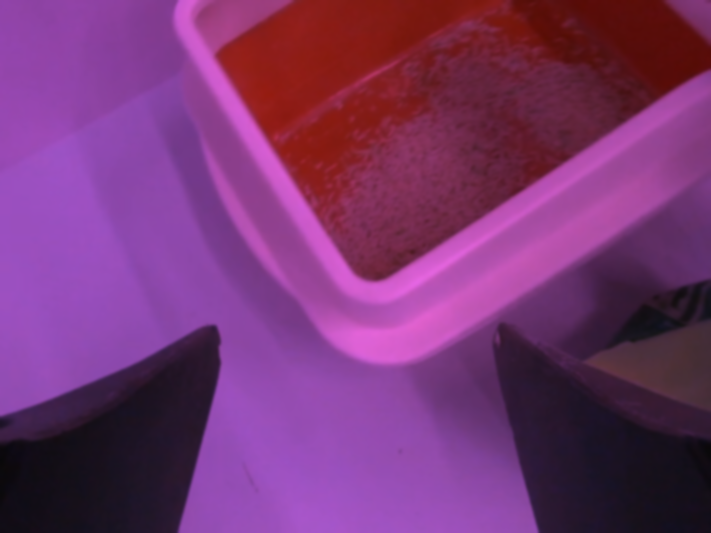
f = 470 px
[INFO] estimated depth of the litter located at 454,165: 0.413 m
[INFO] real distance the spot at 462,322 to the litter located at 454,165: 0.186 m
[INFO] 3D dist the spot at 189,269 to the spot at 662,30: 0.427 m
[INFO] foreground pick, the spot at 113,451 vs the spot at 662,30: the spot at 113,451
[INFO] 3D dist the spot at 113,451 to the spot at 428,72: 0.431 m
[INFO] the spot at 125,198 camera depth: 0.451 m
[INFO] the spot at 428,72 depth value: 0.441 m
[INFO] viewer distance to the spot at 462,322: 0.274 m
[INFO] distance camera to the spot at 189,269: 0.424 m
